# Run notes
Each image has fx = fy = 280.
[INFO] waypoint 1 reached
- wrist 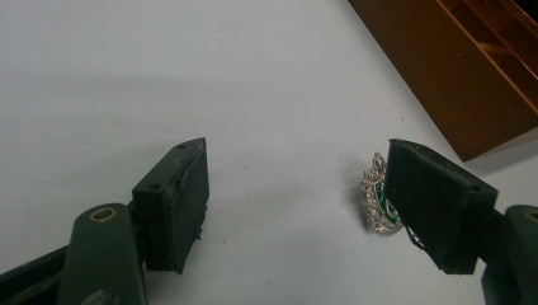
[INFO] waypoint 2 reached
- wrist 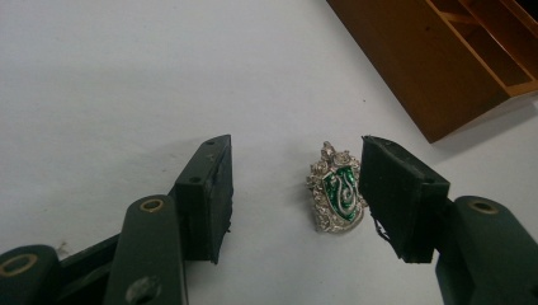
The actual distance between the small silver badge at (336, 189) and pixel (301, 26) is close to 13.1cm.
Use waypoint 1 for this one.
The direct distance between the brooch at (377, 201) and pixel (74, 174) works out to 12.6cm.
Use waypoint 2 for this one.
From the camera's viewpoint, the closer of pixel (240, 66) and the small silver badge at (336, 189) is the small silver badge at (336, 189).
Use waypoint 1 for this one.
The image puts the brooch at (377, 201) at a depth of 13.2cm.
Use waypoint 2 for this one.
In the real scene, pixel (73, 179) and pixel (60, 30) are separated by 6.9cm, point to point.
